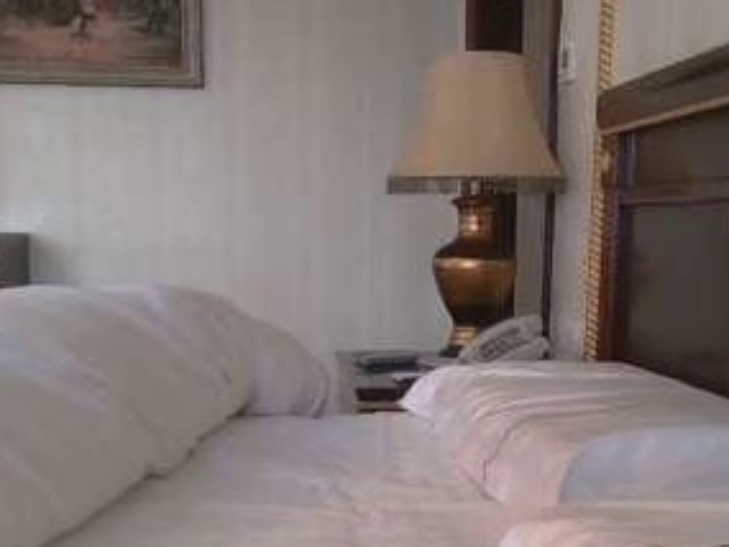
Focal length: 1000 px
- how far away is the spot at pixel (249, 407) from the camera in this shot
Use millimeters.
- I'd say 1739 mm.
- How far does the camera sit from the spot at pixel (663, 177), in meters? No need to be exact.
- Roughly 1.75 m.
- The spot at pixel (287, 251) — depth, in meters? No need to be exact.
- Depth: 3.71 m.
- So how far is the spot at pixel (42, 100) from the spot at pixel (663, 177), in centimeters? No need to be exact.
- approx 250 cm
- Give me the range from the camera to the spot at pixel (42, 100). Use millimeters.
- Its depth is about 3603 mm.
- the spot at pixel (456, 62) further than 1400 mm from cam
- yes
